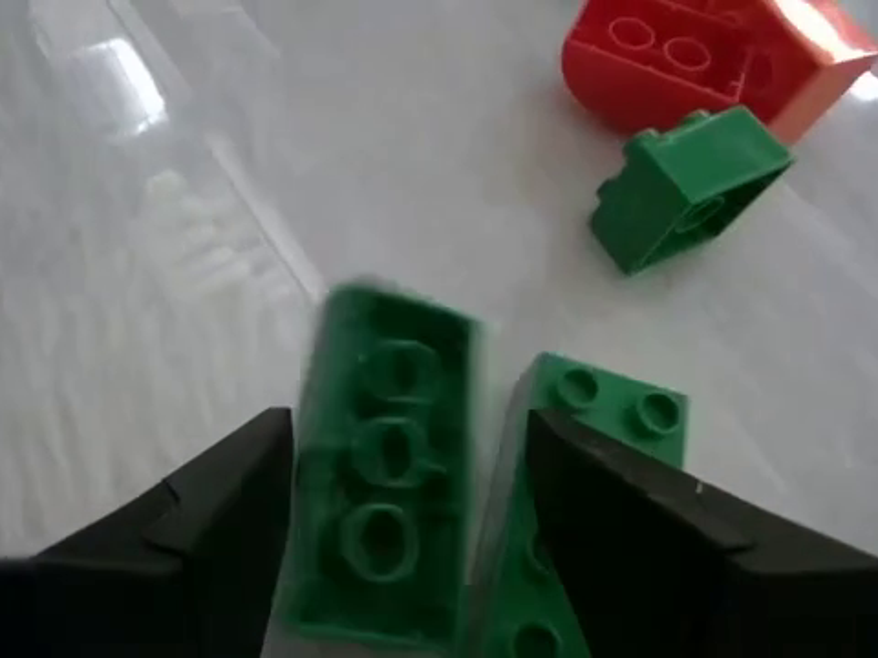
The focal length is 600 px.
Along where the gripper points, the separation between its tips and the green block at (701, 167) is 4.1 centimeters.
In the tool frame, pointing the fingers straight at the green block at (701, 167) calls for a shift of 6.6 centimeters to the right and 4.4 centimeters up.
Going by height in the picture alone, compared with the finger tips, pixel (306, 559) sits lower.
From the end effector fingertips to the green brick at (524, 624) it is 3.7 centimeters.
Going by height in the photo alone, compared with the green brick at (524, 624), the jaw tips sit higher.
